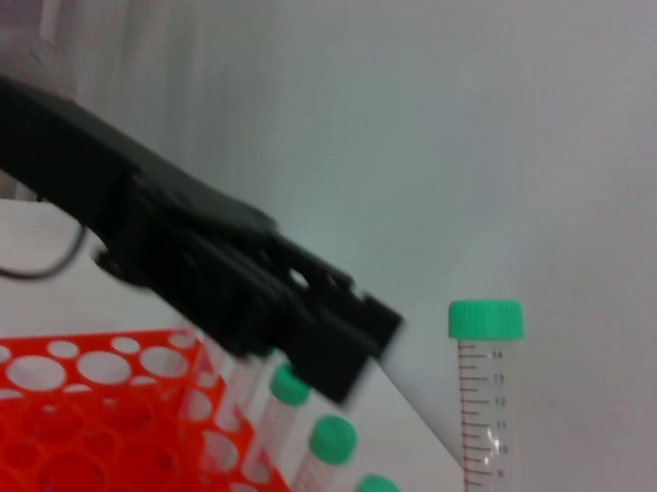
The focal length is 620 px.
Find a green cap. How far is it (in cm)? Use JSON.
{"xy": [334, 438], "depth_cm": 27.2}
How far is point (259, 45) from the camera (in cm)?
75.4
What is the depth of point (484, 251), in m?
0.493
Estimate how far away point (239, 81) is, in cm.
78.8
